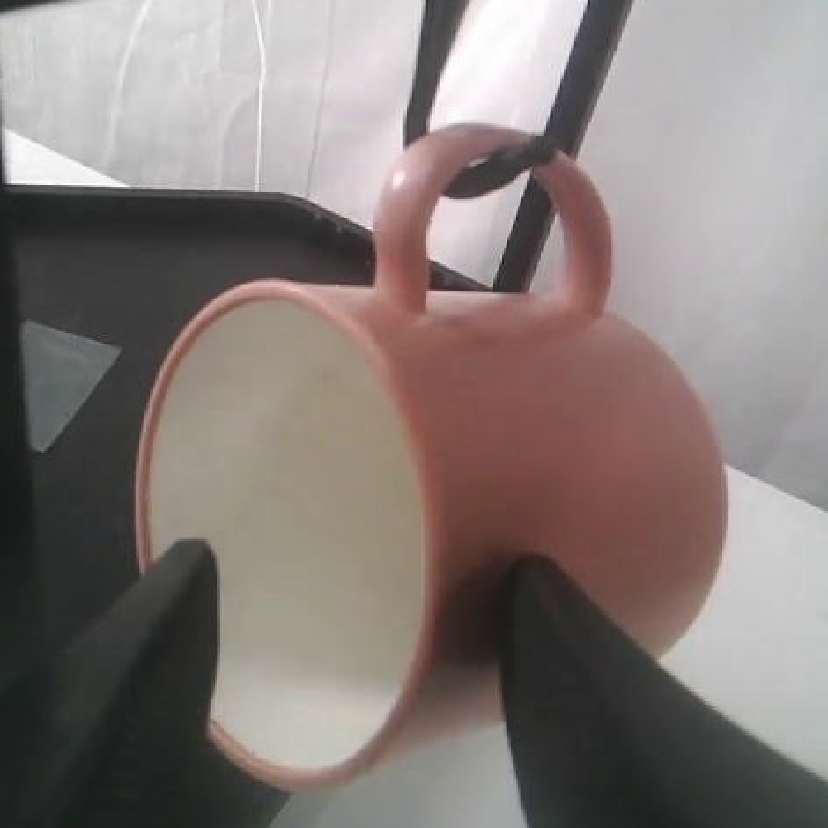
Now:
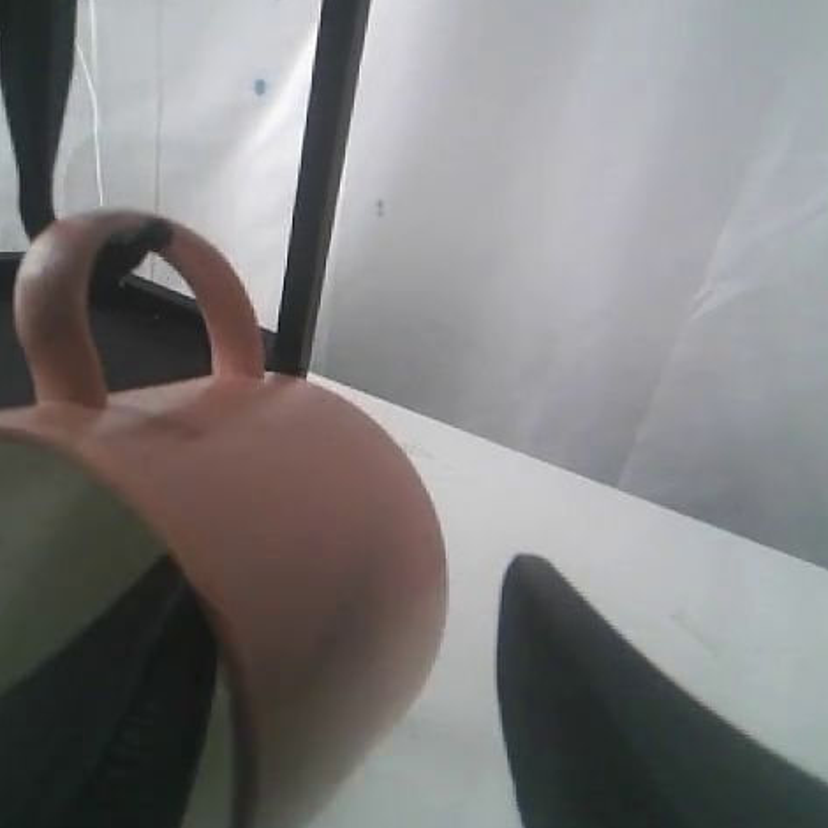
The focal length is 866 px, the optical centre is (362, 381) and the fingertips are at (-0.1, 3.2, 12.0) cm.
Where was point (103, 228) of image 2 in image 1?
[480, 141]
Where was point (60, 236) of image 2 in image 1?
[432, 147]
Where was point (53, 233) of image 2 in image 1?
[425, 144]
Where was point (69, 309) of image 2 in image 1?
[421, 217]
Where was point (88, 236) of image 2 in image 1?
[459, 150]
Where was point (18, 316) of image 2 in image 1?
[376, 217]
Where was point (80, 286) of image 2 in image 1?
[433, 199]
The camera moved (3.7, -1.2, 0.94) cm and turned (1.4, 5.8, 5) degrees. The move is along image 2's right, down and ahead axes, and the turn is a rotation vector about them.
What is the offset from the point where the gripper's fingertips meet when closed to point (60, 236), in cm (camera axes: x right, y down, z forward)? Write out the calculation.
Same point in image 1: (432, 147)
Lens distortion: small
Corrected for the turn = (432, 147) rotated by (-1.4, -5.8, -5) degrees = (325, 169)
Disparity in x = 325 - 60 = 265 px
Pixels from centre = 325 - 362 = -37 px
Depth = (focal length × move right - pixels from centre × move ahead) / disparity = (866 × 3.7 - (-37) × 0.94) / 265 = (3204.2 - (-34.78)) / 265 = 3238.98 / 265 = 12.2 cm
Right of the camera = (x - centre x) × depth / focal length = (60 - 362) × 12.2 / 866 = -4.3 cm
Down from the camera = (y - centre y) × depth / focal length = (236 - 381) × 12.2 / 866 = -2.0 cm
From the fingertips = (right, down, depth) - fingertips = (-4.3, -2.0, 12.2) - (-0.1, 3.2, 12.0) = (-4.2, -5.2, 0.2) cm
Between the fingers? no
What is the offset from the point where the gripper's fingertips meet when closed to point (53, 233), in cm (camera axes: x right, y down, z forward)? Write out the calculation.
Same point in image 1: (425, 144)
Lens distortion: small
Corrected for the turn = (425, 144) rotated by (-1.4, -5.8, -5) degrees = (317, 166)
Disparity in x = 317 - 53 = 264 px
Pixels from centre = 317 - 362 = -45 px
Depth = (focal length × move right - pixels from centre × move ahead) / disparity = (866 × 3.7 - (-45) × 0.94) / 264 = (3204.2 - (-42.3)) / 264 = 3246.5 / 264 = 12.3 cm
Right of the camera = (x - centre x) × depth / focal length = (53 - 362) × 12.3 / 866 = -4.4 cm
Down from the camera = (y - centre y) × depth / focal length = (233 - 381) × 12.3 / 866 = -2.1 cm
From the fingertips = (right, down, depth) - fingertips = (-4.4, -2.1, 12.3) - (-0.1, 3.2, 12.0) = (-4.3, -5.3, 0.3) cm
Between the fingers? no
